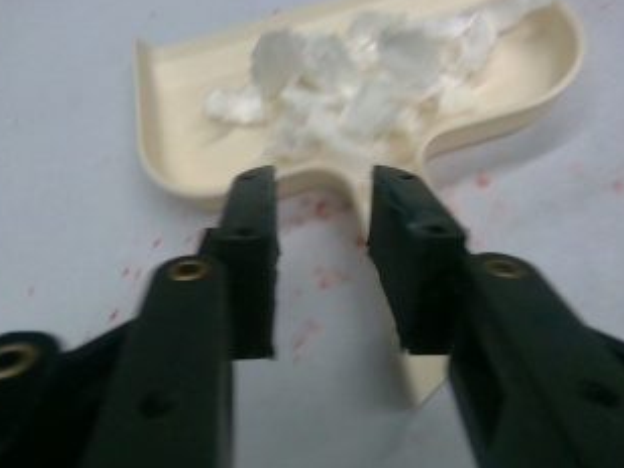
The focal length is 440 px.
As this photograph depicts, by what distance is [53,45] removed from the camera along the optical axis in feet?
0.767

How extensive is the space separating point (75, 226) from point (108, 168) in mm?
30

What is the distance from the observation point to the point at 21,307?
0.175 m

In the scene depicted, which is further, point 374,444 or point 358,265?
point 358,265

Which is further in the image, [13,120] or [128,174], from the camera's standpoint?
[13,120]

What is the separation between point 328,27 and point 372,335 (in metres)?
0.145

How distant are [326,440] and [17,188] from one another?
177 millimetres

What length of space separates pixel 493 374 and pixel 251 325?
0.045 meters

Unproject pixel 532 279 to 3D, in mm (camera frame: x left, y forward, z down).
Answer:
(-38, 77, 8)

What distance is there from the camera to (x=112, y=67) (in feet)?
0.719

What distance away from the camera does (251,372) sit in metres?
0.151

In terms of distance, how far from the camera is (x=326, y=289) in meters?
0.159

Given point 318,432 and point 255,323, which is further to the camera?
point 318,432

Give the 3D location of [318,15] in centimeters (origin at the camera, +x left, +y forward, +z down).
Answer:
(-0.3, 21.1, -10.6)

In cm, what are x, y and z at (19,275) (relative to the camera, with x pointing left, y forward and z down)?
(12.4, 18.1, 1.8)

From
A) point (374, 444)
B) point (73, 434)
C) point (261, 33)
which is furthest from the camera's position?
point (261, 33)

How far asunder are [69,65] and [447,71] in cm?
18.9

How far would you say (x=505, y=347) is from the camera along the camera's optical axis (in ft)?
0.207

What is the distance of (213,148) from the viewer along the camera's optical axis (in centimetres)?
19.0

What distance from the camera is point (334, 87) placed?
0.560ft

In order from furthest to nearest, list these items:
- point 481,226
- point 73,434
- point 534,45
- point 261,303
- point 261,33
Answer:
point 261,33
point 534,45
point 481,226
point 261,303
point 73,434

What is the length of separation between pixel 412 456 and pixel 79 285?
0.140m

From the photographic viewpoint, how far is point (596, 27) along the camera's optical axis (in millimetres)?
186
